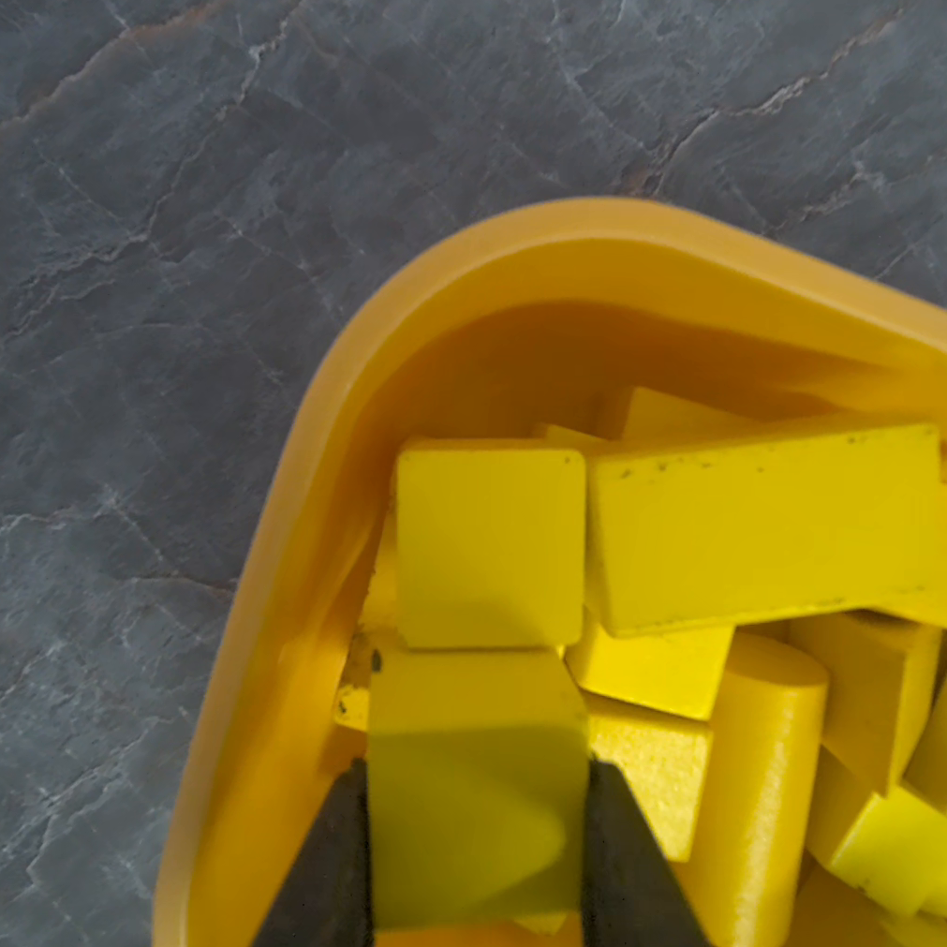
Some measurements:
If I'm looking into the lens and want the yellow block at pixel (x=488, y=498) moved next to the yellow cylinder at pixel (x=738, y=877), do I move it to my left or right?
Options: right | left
left
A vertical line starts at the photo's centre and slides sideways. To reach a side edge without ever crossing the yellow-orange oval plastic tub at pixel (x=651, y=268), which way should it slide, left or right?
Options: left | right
left
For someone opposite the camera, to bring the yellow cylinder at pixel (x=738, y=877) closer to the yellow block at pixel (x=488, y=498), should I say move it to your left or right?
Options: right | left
right
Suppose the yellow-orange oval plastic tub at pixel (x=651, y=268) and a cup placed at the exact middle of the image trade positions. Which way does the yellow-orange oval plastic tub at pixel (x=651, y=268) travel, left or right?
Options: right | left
left
